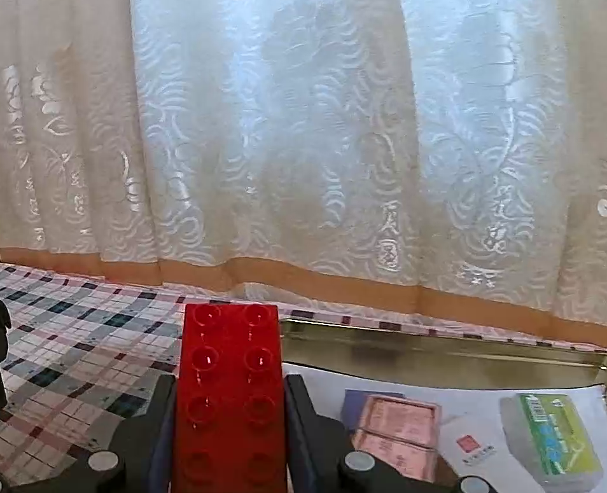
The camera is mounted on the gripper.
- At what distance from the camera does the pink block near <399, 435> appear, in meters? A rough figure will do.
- 0.17 m
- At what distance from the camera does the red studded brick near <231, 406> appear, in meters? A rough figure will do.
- 0.10 m
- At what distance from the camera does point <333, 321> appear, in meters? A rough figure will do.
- 0.36 m
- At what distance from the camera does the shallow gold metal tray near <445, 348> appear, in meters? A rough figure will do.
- 0.26 m
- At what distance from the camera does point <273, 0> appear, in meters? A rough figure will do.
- 0.33 m
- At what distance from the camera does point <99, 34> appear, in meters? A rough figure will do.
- 0.33 m
